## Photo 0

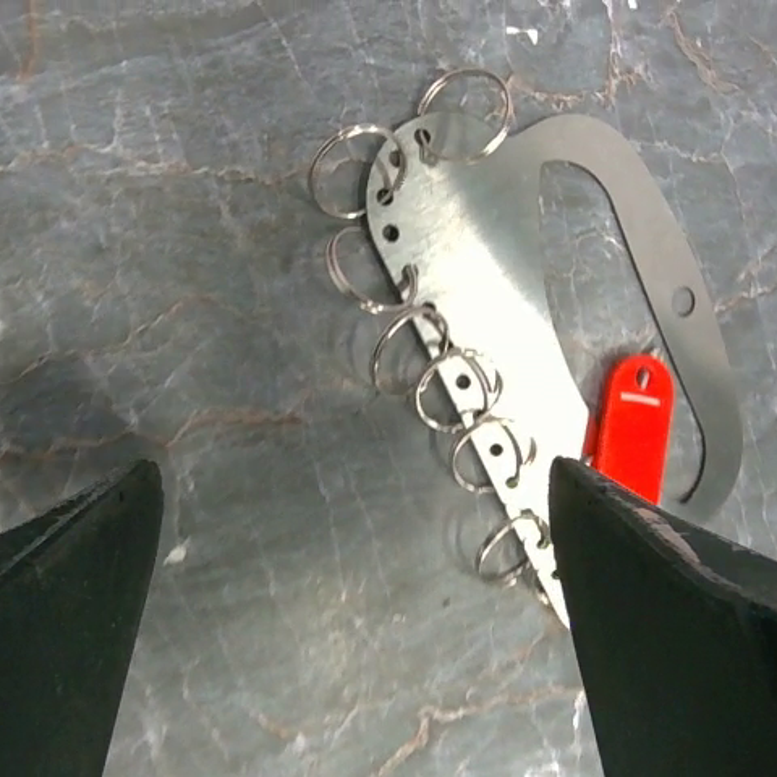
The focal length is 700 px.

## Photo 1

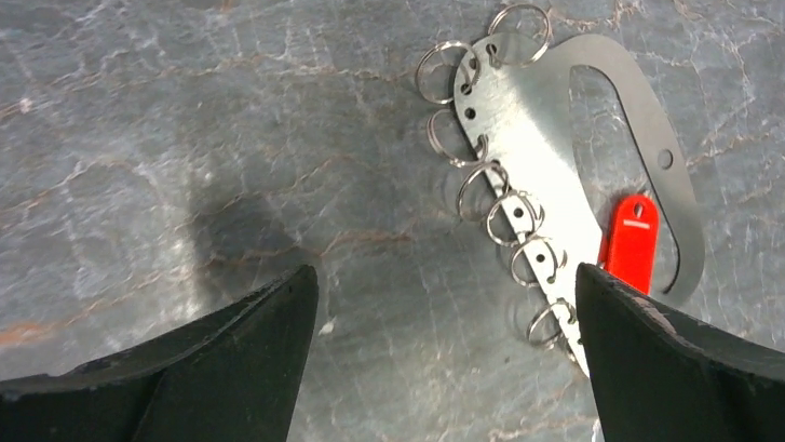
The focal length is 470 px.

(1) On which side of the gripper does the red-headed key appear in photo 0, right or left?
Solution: right
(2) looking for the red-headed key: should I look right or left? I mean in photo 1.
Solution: right
